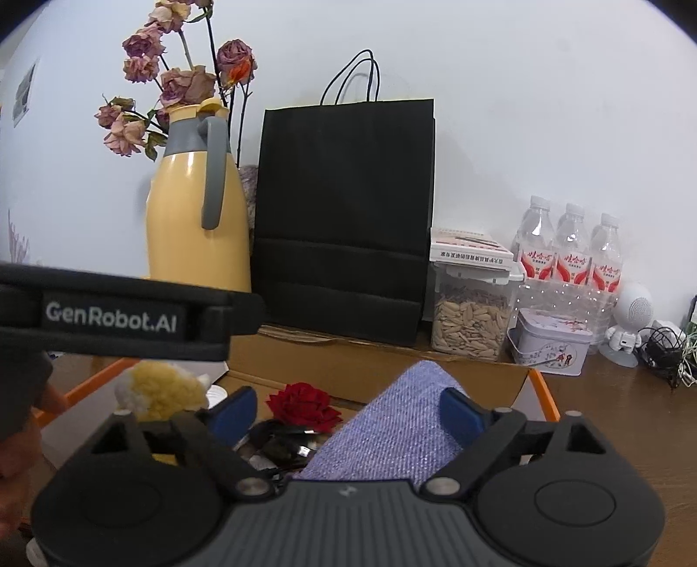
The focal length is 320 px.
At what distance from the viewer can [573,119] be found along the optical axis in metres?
0.354

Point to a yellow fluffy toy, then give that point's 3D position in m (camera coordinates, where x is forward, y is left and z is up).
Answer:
(161, 388), at (0.143, 0.096, -0.038)

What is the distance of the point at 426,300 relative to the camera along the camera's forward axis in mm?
434

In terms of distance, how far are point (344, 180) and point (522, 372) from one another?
31.6cm

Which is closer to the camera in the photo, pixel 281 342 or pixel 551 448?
pixel 551 448

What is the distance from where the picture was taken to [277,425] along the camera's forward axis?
0.772ft

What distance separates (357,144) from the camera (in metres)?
0.382

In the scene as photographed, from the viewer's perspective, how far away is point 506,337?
0.428 meters

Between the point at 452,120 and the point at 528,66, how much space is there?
177mm

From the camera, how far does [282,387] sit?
32.2cm

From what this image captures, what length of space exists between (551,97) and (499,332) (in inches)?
15.54

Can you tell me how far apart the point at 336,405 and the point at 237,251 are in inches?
8.64

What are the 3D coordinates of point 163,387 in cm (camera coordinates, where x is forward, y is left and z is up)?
(14.4, 9.6, -3.8)

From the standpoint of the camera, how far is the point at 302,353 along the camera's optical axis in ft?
1.000

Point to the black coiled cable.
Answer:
(279, 443)

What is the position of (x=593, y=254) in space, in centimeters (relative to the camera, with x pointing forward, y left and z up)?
(38.9, -37.5, 9.3)

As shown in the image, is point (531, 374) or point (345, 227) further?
point (345, 227)

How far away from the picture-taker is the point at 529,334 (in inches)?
14.58

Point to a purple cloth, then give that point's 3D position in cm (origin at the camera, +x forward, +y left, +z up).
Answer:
(392,423), at (16.0, -2.2, -5.7)
